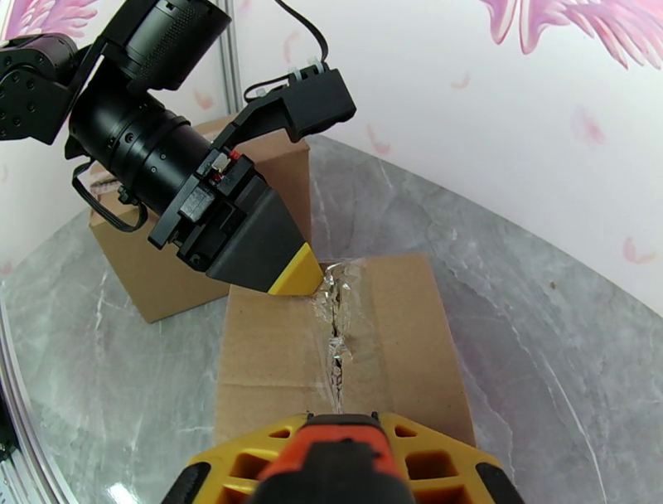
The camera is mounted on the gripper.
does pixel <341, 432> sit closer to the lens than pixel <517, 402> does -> Yes
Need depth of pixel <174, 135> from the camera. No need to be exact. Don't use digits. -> Seven inches
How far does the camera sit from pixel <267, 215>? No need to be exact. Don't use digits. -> Seven inches
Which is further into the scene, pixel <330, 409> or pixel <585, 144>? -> Pixel <585, 144>
